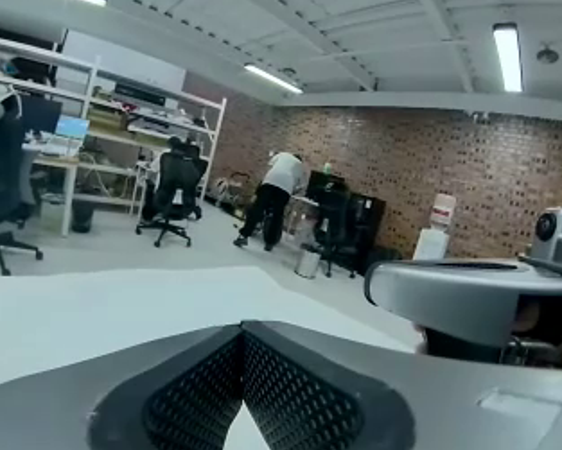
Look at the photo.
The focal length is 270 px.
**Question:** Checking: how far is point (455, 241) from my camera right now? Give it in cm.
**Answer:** 321.1 cm

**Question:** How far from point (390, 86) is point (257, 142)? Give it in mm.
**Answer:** 2825 mm

